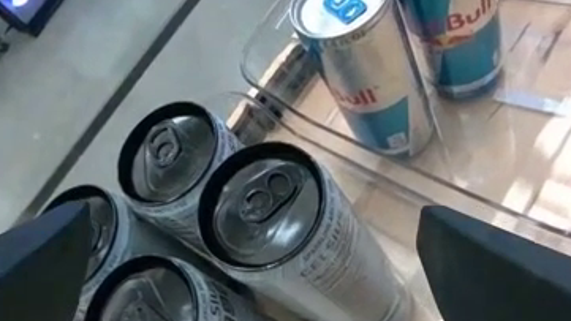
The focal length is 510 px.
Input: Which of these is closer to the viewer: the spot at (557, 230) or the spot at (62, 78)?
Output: spot at (557, 230)
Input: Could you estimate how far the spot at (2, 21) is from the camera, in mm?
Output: 2559
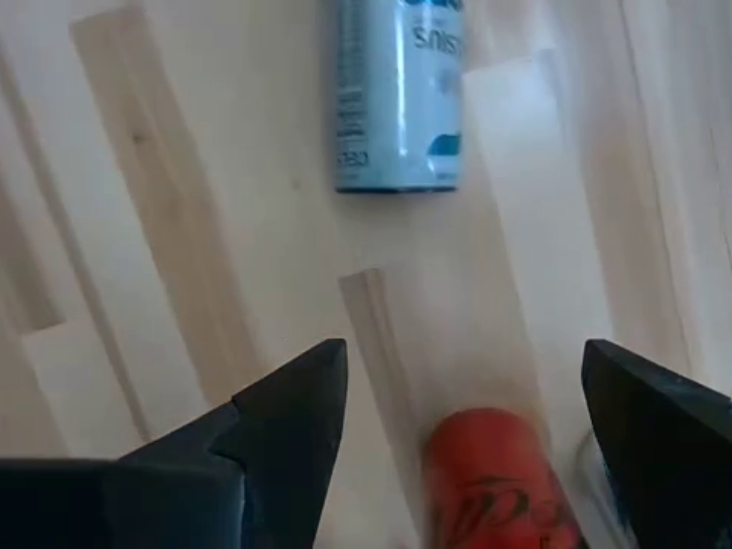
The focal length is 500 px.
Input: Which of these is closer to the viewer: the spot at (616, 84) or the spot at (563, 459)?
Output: spot at (616, 84)
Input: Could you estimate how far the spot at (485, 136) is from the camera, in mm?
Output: 235
